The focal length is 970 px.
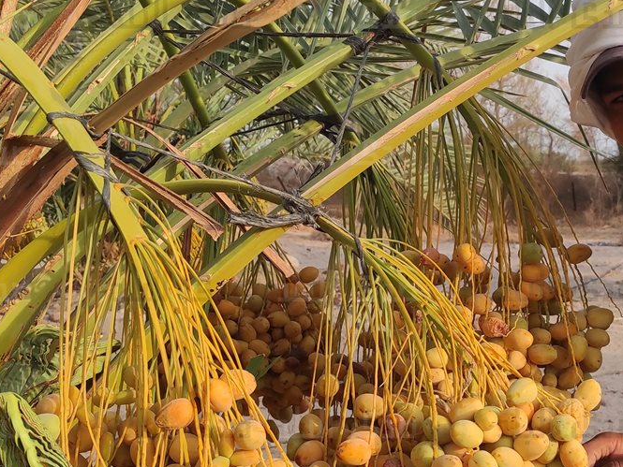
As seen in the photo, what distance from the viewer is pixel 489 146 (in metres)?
1.53

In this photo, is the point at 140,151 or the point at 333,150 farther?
the point at 140,151

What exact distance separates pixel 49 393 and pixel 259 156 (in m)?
0.55

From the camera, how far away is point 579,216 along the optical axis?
14577mm

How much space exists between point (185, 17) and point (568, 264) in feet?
3.86

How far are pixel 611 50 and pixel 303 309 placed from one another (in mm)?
644

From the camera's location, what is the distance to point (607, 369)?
5542mm

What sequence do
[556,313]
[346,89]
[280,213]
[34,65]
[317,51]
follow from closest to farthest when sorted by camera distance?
[34,65]
[280,213]
[556,313]
[317,51]
[346,89]

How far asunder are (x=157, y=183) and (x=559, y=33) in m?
0.58

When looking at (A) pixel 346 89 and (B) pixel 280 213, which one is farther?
(A) pixel 346 89

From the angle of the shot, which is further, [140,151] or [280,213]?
[140,151]

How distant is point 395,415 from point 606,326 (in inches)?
19.2

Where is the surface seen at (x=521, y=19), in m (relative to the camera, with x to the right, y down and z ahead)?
(0.41, -0.42, 1.89)

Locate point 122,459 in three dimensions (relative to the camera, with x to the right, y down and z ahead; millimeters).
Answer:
(-213, 256, 1104)

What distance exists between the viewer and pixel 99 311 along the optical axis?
1.05 meters

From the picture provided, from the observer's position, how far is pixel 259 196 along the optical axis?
117cm

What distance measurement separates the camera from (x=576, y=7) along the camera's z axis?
138 centimetres

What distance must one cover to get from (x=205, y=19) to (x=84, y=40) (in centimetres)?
129

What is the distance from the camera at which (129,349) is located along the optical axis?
1.06 m

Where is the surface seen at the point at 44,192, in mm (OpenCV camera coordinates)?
(-333, -51, 1231)

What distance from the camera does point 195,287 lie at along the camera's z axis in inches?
44.2

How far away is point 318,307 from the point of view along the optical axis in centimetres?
165

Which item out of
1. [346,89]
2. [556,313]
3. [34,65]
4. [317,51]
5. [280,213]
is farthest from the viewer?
[346,89]
